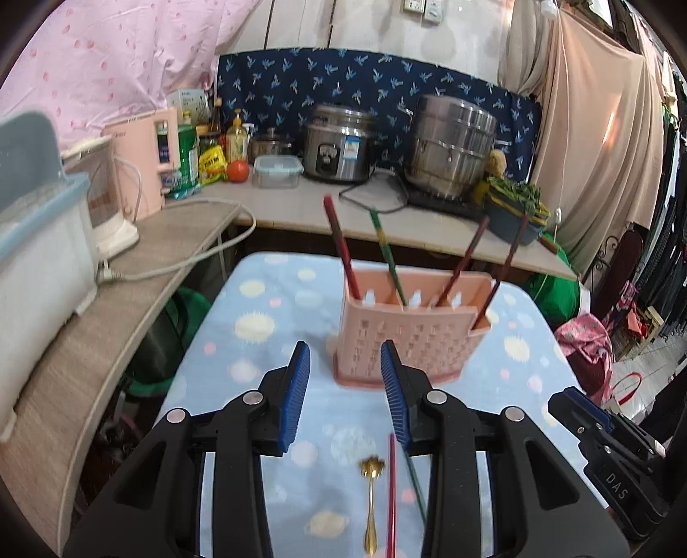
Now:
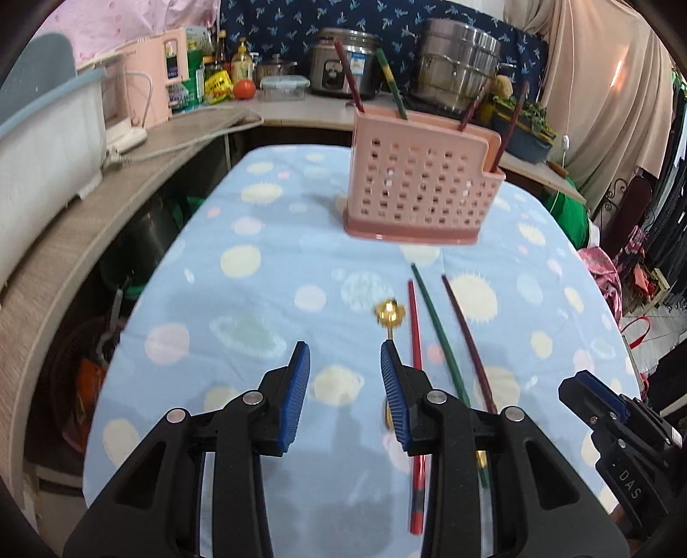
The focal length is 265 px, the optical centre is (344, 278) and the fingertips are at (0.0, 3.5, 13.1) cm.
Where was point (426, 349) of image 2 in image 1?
[401, 494]
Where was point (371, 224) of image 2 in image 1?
[358, 380]
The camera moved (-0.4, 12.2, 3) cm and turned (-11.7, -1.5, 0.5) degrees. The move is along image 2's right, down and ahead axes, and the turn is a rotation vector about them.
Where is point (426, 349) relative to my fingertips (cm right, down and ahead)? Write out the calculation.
In image 1: (401, 494)
Lens distortion: too large to triangulate
Depth by eye ≈ 22.3 cm
Right of the camera ≈ 7.3 cm
Down from the camera ≈ 6.4 cm
Offset = (right, down, depth) − fingertips = (7.3, 6.4, 22.3) − (0.0, 3.5, 13.1) = (7.3, 2.9, 9.2) cm
Would the fingertips close on that exact spot? no
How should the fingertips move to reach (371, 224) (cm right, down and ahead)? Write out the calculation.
In image 1: (358, 380)
Lens distortion: small
With the camera's turn undone = (358, 380) rotated by (11.7, 1.5, -0.5) degrees = (365, 322)
Shift in y = 322 − 224 = 98 px
Pixels from centre = 322 − 278 = 44 px
Depth = (focal length × move down − pixels from centre × move ahead) / shift = (265 × 12.2 − 44 × 3) / 98 = (3233 − 132) / 98 = 3101 / 98 = 31.6 cm
Right of the camera = (x − centre x) × depth / focal length = (371 − 344) × 31.6 / 265 = 3.2 cm
Down from the camera = (y − centre y) × depth / focal length = (224 − 278) × 31.6 / 265 = -6.4 cm
Offset = (right, down, depth) − fingertips = (3.2, -6.4, 31.6) − (0.0, 3.5, 13.1) = (3.2, -9.9, 18.5) cm
Would the fingertips close on that exact spot? no
